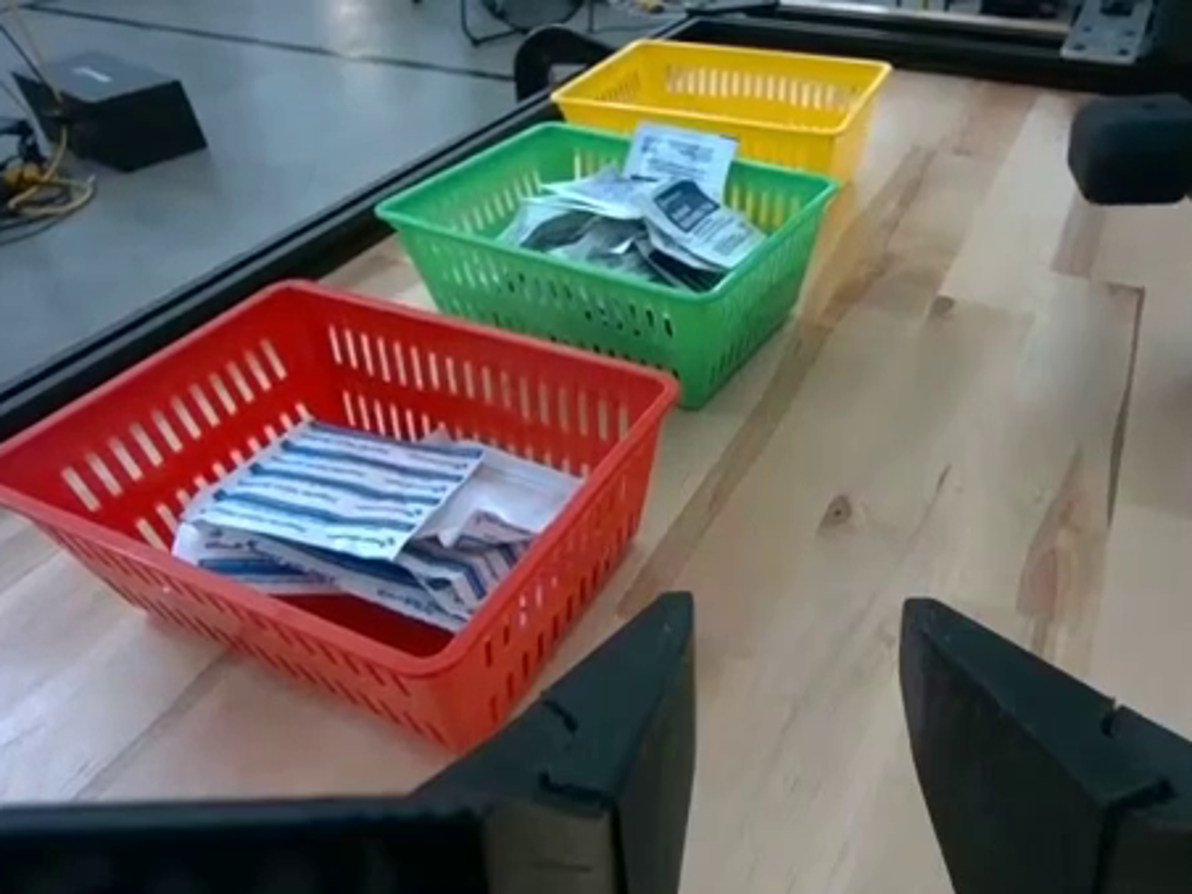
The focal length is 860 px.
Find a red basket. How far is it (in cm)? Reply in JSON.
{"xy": [325, 354], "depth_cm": 29.3}
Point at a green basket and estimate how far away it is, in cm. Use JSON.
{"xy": [671, 328], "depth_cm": 30.5}
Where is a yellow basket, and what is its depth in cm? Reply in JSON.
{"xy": [781, 101], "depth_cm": 49.3}
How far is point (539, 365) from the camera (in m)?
0.260
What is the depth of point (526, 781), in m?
0.062
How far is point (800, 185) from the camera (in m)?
0.357
